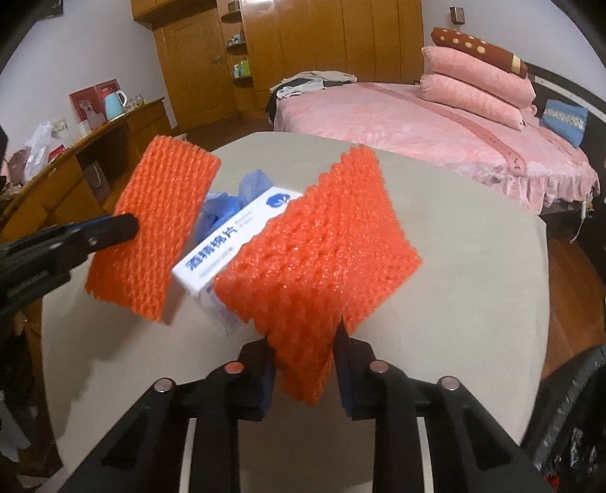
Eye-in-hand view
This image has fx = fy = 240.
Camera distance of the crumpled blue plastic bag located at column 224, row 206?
20.3 centimetres

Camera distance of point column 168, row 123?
181.0 centimetres

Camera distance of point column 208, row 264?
12.9 centimetres

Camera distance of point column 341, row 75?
148.7 centimetres

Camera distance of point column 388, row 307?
15.7 centimetres

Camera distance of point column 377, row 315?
15.3 centimetres

